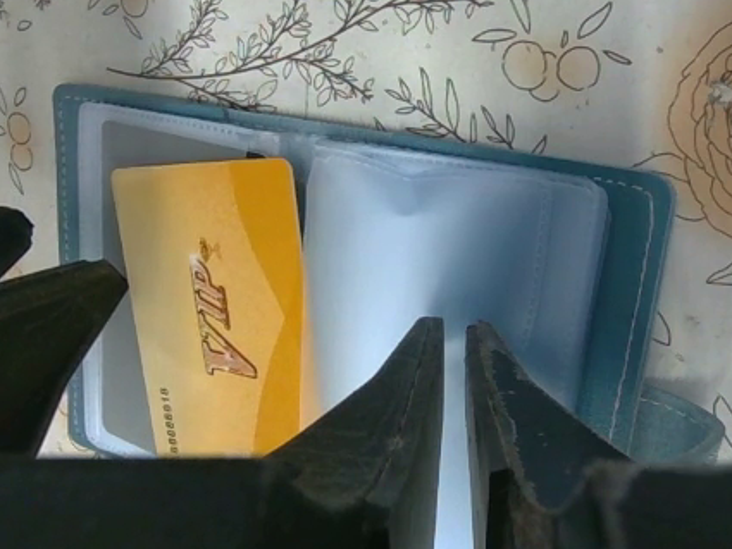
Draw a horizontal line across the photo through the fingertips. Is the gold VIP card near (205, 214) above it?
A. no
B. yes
B
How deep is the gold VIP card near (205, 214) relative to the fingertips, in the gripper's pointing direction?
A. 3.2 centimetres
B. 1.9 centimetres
A
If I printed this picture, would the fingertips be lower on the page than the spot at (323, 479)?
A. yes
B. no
B
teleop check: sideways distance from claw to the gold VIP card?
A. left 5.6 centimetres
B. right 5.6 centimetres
A
